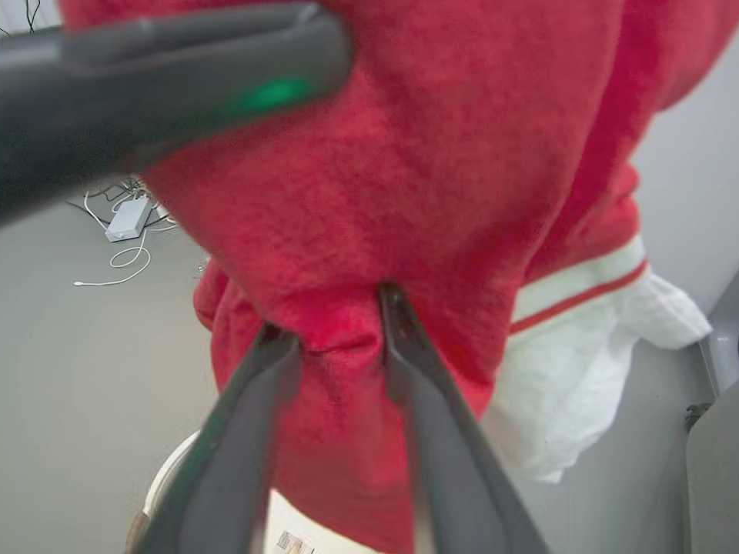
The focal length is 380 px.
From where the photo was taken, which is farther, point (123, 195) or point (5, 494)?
point (123, 195)

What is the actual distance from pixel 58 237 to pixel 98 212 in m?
0.146

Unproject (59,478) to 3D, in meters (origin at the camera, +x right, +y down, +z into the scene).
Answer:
(-0.496, 0.325, 0.551)

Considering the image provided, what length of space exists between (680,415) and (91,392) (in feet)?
3.338

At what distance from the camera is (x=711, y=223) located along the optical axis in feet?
1.760

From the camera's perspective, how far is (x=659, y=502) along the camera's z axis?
50.5cm

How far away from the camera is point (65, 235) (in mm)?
1103

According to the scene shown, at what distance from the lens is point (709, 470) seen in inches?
15.07

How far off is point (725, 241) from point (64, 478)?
41.79 inches

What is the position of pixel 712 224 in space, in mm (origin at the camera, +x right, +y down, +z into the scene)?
(481, -74, 537)

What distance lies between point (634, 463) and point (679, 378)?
19.9 centimetres

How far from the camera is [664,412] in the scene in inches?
23.71

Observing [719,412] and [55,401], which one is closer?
[719,412]

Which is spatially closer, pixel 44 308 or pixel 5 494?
pixel 5 494

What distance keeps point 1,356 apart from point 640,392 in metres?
1.253

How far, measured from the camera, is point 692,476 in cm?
41.0

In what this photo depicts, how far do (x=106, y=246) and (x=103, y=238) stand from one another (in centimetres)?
5.4

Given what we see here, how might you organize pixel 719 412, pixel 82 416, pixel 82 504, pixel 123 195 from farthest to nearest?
1. pixel 123 195
2. pixel 82 416
3. pixel 82 504
4. pixel 719 412

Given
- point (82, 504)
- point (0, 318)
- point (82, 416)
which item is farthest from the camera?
point (0, 318)

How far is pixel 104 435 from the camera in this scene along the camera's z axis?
23.80 inches

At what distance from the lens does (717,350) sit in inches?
23.61

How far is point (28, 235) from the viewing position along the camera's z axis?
1.119 m

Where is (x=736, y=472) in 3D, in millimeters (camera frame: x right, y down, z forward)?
(336, 179, 343)
